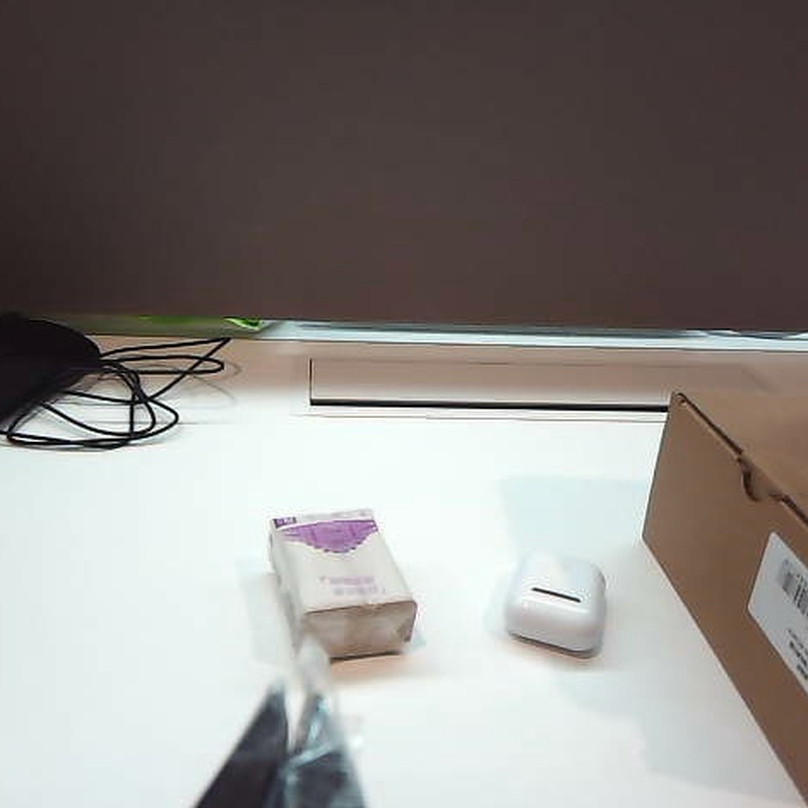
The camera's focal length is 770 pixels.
Which of the grey-purple block seen at <339, 579> or the white barcode label seen at <803, 625> is the shorter distance from the camera? the white barcode label
Set the gripper width for the grey-purple block seen at <339, 579>: how wide is it? about 5 centimetres
How far is the grey-purple block seen at <339, 579> to the cardboard box seen at <769, 582>? about 18 centimetres
What's the biggest dimension of the grey-purple block seen at <339, 579>? about 8 centimetres
